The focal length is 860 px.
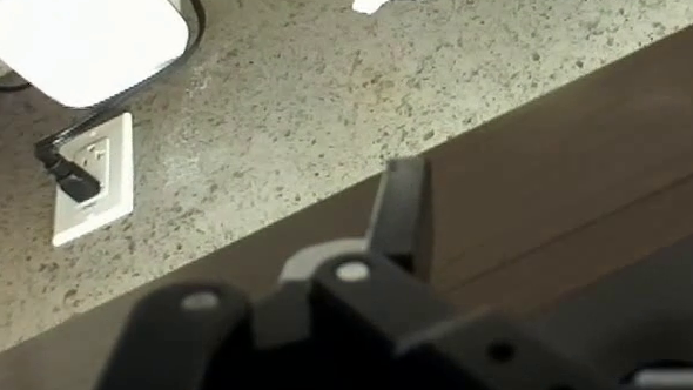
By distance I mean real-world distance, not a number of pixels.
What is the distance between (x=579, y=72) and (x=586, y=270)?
0.427 m

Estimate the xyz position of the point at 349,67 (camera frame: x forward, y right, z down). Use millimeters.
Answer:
(727, 3, -107)

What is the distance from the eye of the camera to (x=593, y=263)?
0.219 meters

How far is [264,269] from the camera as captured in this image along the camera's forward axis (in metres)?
0.266

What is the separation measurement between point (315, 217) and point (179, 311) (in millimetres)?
158

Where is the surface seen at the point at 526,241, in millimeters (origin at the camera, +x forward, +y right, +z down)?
(231, 49, 13)

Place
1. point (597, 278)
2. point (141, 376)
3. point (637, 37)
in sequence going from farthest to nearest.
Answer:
point (637, 37), point (597, 278), point (141, 376)

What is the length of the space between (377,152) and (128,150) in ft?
0.771

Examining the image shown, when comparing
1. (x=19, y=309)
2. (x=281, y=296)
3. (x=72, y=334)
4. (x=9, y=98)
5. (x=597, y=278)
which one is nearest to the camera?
(x=281, y=296)

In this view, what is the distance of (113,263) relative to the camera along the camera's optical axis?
72.3 centimetres

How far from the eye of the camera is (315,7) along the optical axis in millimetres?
785

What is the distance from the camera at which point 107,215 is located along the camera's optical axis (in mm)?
749

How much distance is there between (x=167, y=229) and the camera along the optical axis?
71.7 cm

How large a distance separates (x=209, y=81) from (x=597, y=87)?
58.0 centimetres

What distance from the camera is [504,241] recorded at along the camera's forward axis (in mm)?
234

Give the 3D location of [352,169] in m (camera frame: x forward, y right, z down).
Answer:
(0.669, 0.006, -0.020)

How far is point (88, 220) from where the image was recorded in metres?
0.753

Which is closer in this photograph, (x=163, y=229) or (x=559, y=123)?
(x=559, y=123)

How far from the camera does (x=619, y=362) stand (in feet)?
0.805

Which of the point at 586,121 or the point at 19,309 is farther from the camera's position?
the point at 19,309

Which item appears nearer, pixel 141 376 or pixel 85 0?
pixel 141 376

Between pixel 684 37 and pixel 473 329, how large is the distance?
0.183 m

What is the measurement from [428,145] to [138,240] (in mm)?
243
